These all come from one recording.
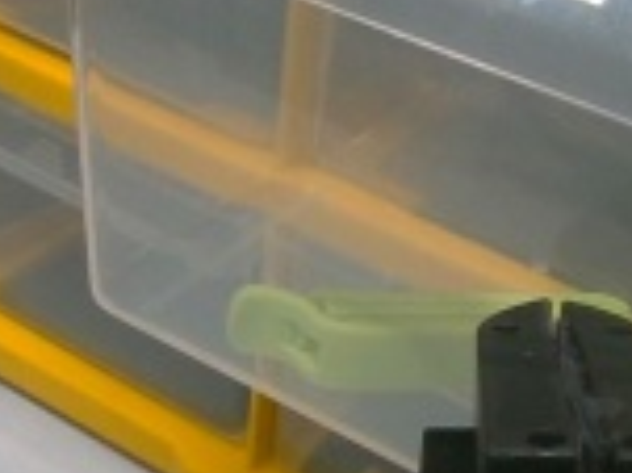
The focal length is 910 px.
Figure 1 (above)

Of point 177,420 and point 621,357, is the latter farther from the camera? no
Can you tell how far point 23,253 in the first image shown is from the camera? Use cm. about 27.7 cm
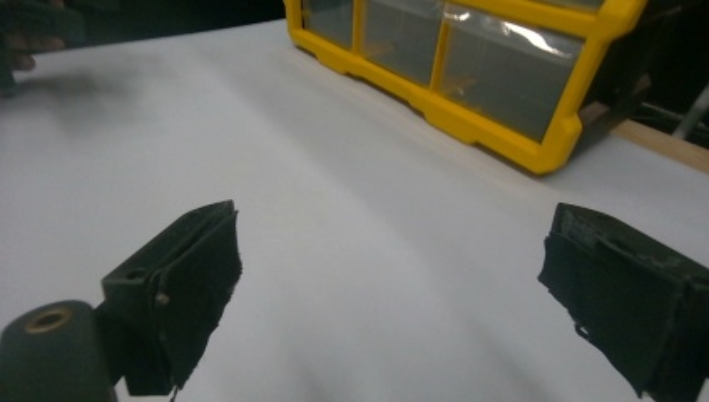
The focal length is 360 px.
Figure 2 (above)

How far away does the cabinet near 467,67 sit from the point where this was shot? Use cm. about 31.2 cm
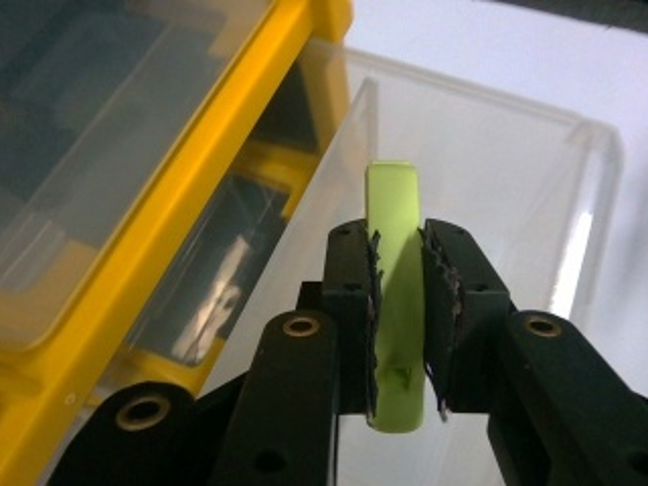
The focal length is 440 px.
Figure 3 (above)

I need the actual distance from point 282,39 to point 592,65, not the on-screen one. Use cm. about 36.2 cm
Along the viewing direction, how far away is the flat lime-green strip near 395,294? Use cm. about 8.7 cm
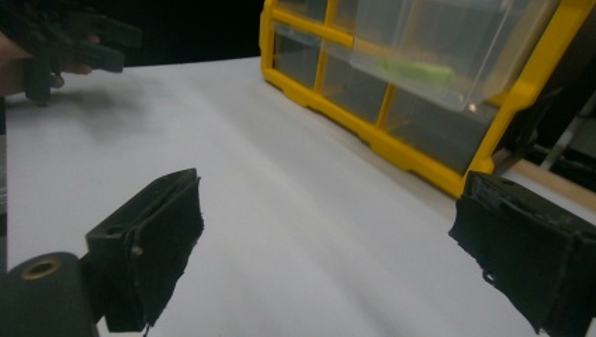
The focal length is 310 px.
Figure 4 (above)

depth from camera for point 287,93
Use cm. about 49.9 cm
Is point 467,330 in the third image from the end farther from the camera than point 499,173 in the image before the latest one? yes
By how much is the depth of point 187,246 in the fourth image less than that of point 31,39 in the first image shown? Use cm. 14.8 cm
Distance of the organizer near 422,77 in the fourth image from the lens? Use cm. about 23.6 cm
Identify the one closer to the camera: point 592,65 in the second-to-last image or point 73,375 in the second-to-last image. point 73,375 in the second-to-last image
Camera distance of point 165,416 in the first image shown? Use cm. about 26.8 cm
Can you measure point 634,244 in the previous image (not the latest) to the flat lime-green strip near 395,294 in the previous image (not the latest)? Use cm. about 29.9 cm
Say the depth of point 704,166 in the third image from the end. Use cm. about 35.2 cm
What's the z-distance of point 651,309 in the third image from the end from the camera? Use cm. about 6.6 cm
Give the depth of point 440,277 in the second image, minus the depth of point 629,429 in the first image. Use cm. 14.1 cm
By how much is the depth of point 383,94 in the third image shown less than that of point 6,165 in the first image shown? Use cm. 9.4 cm
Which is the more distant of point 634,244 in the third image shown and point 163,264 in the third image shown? point 634,244 in the third image shown
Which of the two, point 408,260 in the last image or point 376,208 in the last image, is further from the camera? point 376,208 in the last image
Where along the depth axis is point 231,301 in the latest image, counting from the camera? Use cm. about 20.7 cm
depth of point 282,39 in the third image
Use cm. about 12.4 cm
